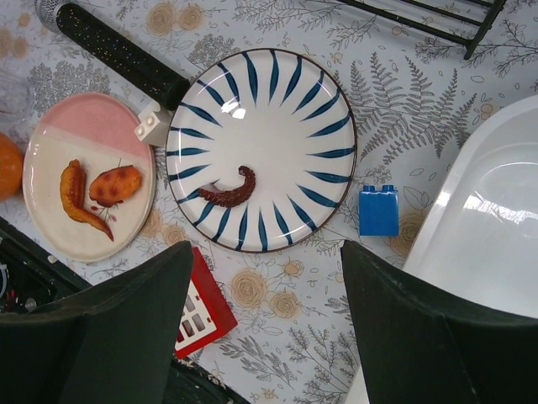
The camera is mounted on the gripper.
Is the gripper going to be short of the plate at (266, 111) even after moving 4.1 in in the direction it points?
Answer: yes
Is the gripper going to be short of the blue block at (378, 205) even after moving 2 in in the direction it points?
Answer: yes
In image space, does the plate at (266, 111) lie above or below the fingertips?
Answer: above
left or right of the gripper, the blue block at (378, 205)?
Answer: right
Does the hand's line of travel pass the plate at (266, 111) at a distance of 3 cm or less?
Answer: no
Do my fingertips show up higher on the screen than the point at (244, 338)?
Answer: yes
